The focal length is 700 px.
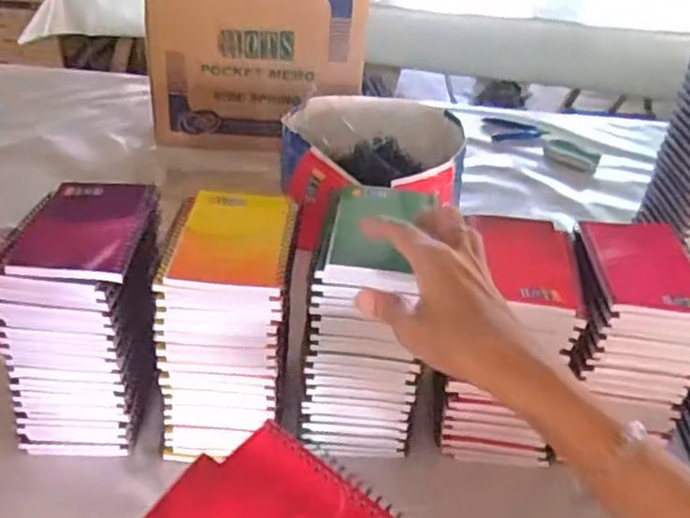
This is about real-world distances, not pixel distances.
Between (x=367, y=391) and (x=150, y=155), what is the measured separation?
0.592 metres

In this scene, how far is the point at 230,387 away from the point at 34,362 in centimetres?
14.8

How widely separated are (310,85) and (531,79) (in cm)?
192.1

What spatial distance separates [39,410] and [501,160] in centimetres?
75.7

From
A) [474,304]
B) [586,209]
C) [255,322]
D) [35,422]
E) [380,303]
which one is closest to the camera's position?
[474,304]

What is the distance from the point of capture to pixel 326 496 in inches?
13.91

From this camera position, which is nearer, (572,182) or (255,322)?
(255,322)

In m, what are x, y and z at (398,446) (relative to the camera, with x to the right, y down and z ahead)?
(0.045, 0.157, 0.582)

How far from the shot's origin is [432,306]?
389mm

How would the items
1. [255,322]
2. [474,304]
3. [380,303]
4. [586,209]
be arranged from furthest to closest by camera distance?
[586,209], [255,322], [380,303], [474,304]

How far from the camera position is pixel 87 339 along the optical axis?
20.14 inches

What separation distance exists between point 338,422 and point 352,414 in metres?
0.014

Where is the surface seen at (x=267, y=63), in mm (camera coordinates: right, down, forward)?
(-106, -268, 952)

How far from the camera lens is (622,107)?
2453mm

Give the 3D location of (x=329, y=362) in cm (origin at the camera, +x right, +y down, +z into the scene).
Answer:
(-1.2, 8.1, 54.4)

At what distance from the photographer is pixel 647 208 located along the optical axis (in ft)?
2.919

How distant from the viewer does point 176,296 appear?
0.484 meters

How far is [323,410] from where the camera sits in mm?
567

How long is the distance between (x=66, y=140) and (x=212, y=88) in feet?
0.748

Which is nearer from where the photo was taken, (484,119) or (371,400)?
(371,400)

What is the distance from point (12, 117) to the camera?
1018 mm

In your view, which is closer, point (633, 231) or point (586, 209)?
point (633, 231)

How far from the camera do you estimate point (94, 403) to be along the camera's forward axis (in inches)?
21.41
